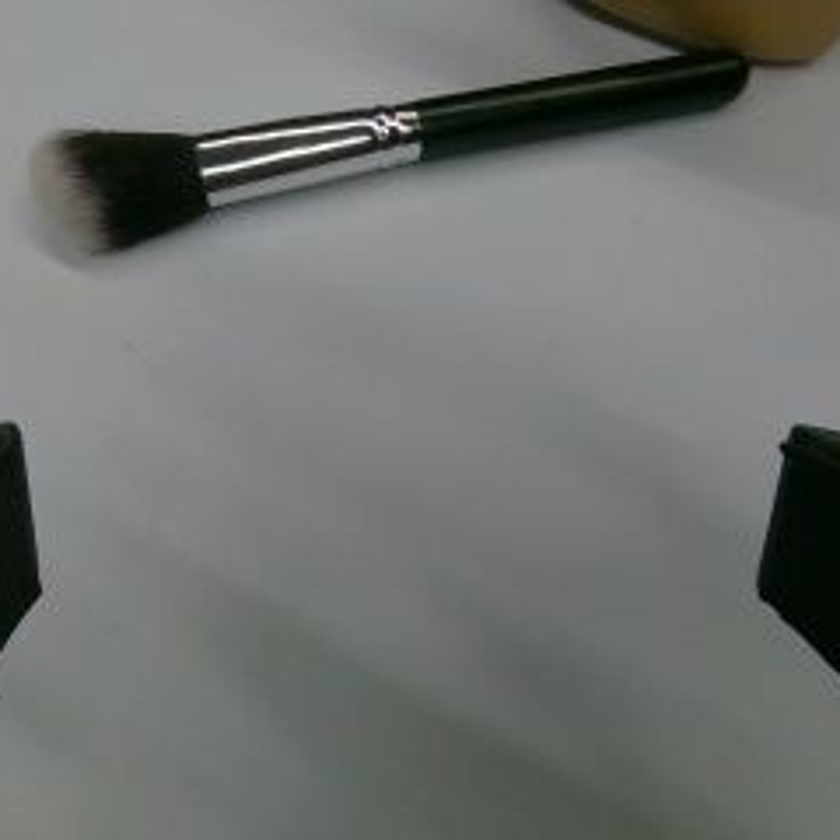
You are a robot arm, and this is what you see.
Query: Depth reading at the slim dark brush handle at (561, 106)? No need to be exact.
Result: 0.16 meters
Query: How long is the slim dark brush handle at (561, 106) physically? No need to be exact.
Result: 0.07 meters
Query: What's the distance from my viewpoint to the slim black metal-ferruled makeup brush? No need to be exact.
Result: 0.15 meters
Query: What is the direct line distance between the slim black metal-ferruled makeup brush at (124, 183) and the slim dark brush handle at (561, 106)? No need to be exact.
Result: 0.09 meters
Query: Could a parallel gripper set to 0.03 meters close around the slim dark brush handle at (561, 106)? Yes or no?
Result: yes
